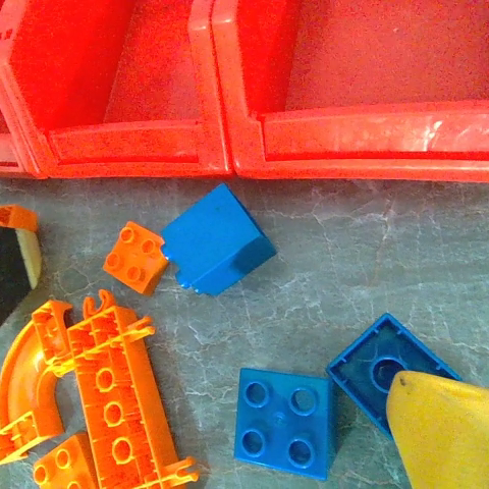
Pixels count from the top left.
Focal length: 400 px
the depth move for the blue brick at 286,427 to reach the small orange brick at 137,262, relative to the camera, is farther
The blue cube at 385,350 is placed, relative to the blue brick at 286,427, to the right in this shot.
Carrying the blue brick at 286,427 to the small orange brick at 137,262 means a horizontal move to the left in the frame.
Considering only the image's vertical axis, the way the blue cube at 385,350 lies from the blue brick at 286,427 is up.
